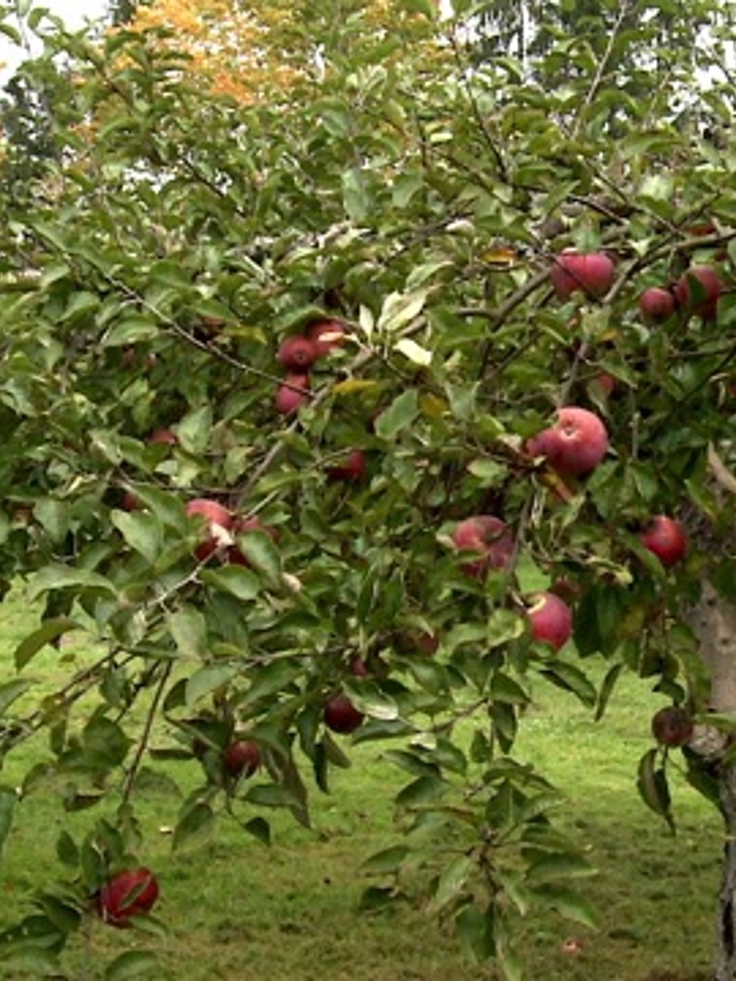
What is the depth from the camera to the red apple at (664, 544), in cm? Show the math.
Edges: (647, 521), (684, 558)
Physical span across the view: about 8.4 cm
Span in the image = sqrt((684 - 647)^2 + (558 - 521)^2) = 52 px
Focal length: about 1570 px
Depth = focal length * physical span / span in the image = 1570 * 8.4 / 52 = 253.6 cm
